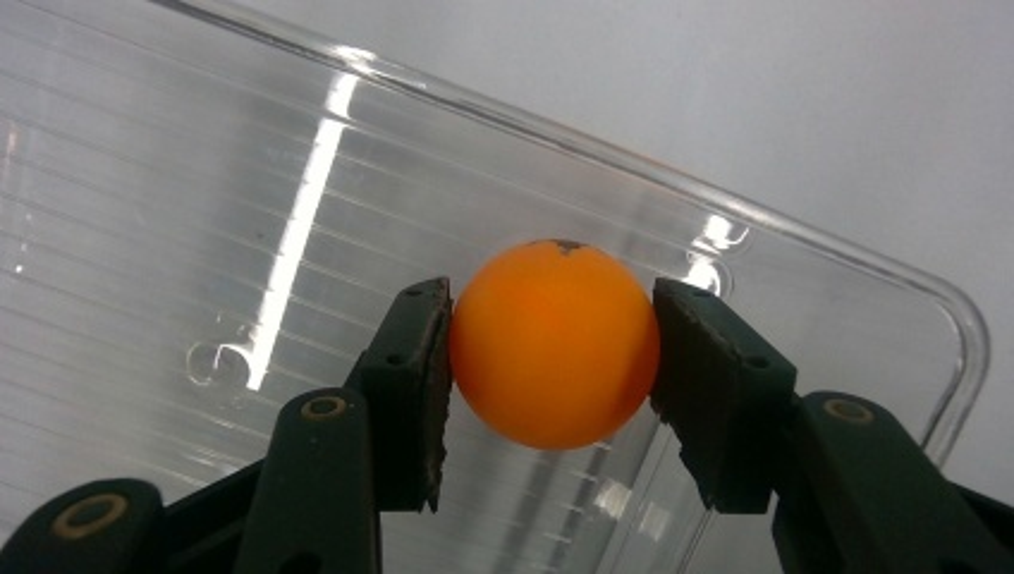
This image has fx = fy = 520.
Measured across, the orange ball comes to 3 cm.
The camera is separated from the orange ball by 8 cm.
